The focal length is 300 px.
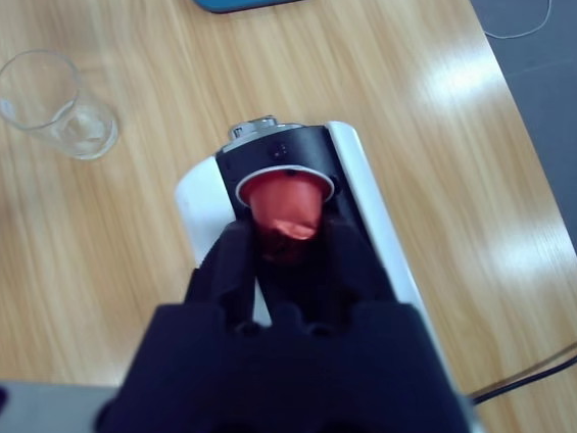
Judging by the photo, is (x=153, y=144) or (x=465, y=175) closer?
(x=153, y=144)

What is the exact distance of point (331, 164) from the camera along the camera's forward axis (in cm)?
12.7

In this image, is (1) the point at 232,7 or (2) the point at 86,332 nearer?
(2) the point at 86,332

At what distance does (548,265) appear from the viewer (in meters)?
0.372

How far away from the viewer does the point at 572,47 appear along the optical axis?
1.389 metres

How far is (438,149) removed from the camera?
38.0 cm

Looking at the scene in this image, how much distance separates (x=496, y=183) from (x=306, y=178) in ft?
1.221

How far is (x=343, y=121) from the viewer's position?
37.2cm

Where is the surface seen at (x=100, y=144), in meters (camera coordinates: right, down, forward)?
(-0.197, -0.076, 0.320)

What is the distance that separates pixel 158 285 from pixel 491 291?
38.2cm

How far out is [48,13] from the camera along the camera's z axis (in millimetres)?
348

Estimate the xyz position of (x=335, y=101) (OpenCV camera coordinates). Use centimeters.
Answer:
(5.7, -13.8, 37.4)

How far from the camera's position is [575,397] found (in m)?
0.349

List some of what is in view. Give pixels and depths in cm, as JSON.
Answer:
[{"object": "red capsule", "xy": [284, 206], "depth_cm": 10.5}]

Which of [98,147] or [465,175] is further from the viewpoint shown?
[465,175]

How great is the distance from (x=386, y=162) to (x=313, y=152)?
0.279 meters

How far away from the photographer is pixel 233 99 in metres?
0.359

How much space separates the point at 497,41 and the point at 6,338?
1809mm
